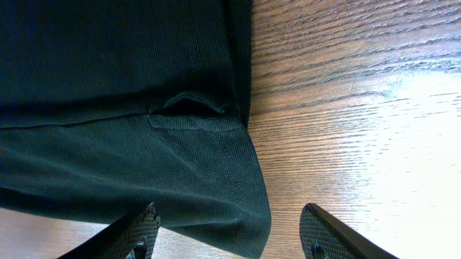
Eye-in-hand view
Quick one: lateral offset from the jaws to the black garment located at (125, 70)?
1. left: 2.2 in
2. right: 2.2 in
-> 1. left: 2.2 in
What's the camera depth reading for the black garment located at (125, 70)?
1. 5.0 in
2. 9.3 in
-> 1. 5.0 in
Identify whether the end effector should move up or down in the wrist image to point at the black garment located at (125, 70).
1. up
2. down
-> 1. up
